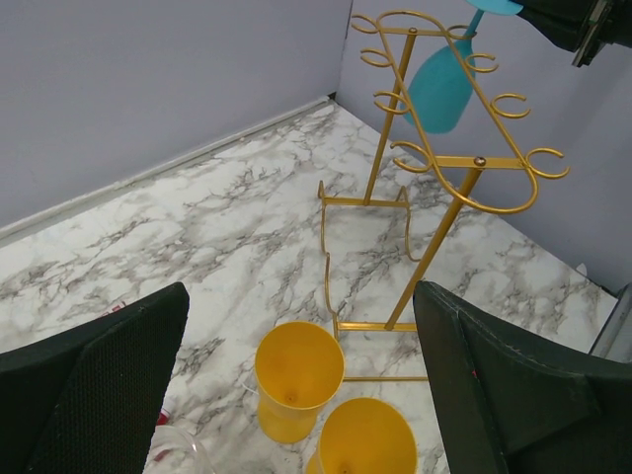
Along the gripper's pointing direction, the curled hook at (545,175) lies ahead of the fingertips by 151 millimetres.
To grasp the gold rack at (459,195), the jaws have to slide right.
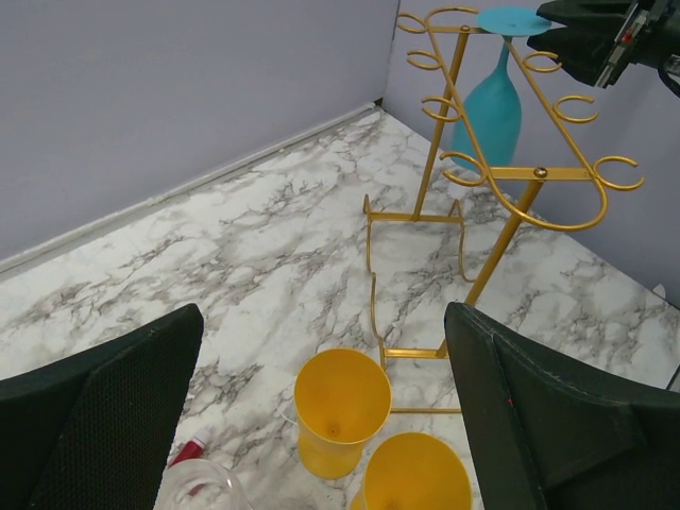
Along the gripper's pointing direction, the curled hook at (600,180) lies ahead of the fingertips by 147 millimetres.
To grasp the gold rack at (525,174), the jaws have to slide right.
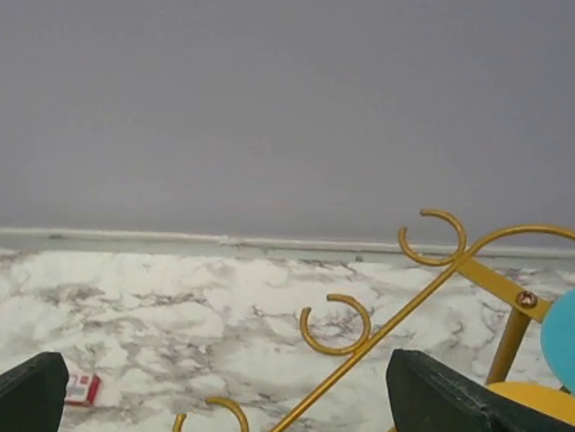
Along the gripper's pointing direction, the gold rack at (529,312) lies ahead of the fingertips by 76 millimetres.
To grasp the gold rack, the jaws have to slide right.
